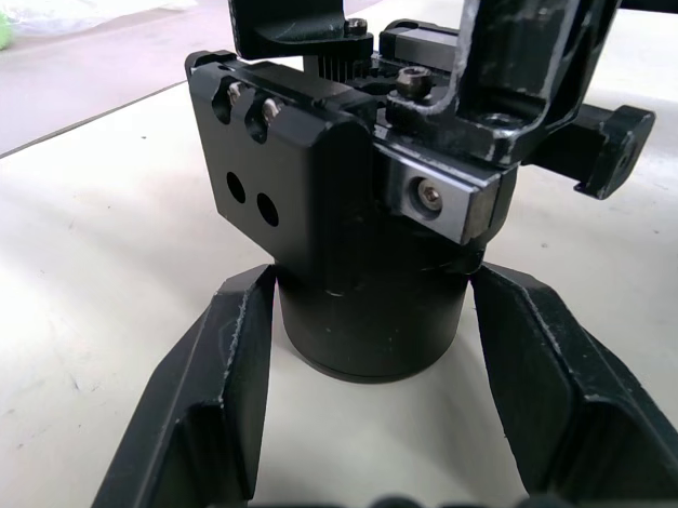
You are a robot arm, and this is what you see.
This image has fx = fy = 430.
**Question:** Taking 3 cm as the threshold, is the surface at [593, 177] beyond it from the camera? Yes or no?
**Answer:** yes

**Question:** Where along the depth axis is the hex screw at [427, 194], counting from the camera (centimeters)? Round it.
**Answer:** 6 cm

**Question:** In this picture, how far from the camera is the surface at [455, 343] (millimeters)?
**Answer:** 107 mm

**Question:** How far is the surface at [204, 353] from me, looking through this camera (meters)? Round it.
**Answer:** 0.06 m

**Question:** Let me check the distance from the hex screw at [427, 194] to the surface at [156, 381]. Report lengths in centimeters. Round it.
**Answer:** 5 cm

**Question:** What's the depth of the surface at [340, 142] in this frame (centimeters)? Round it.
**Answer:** 6 cm

